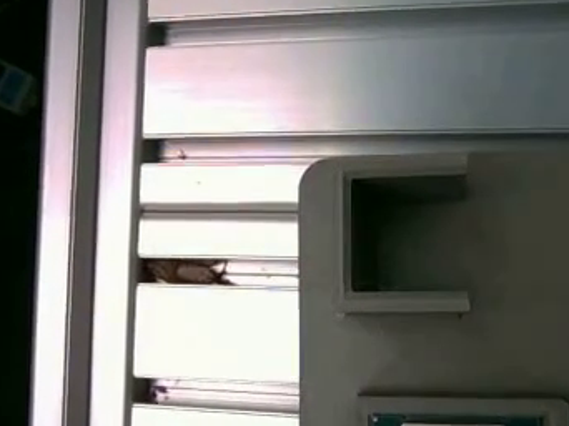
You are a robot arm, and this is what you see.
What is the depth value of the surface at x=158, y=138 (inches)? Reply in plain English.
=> In camera coordinates, the surface at x=158, y=138 has a depth of 8.8 in.
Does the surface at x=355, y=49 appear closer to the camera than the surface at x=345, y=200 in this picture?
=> Nope
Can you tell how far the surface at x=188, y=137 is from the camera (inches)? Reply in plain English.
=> The scene depth at the surface at x=188, y=137 is 8.7 in.
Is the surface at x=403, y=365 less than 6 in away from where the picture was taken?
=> Nope
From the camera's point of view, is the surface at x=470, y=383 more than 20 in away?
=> Nope
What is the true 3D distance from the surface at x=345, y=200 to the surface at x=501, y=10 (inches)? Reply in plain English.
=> The distance from the surface at x=345, y=200 to the surface at x=501, y=10 is 3.4 in.
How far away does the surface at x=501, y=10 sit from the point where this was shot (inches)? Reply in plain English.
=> The surface at x=501, y=10 is at a depth of 8.1 in.
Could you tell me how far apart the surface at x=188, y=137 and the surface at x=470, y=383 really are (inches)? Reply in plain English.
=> The segment joining the surface at x=188, y=137 and the surface at x=470, y=383 has a length of 4.6 in.
